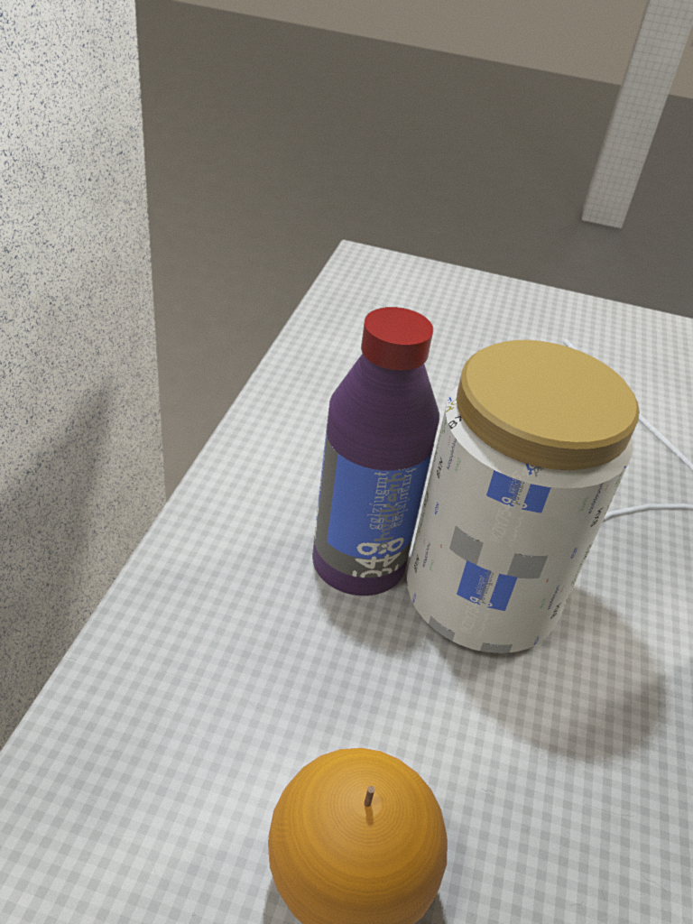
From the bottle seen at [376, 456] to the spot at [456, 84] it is 4.163 m.
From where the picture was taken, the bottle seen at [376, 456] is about 0.360 m away.
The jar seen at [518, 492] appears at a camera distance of 0.330 m.
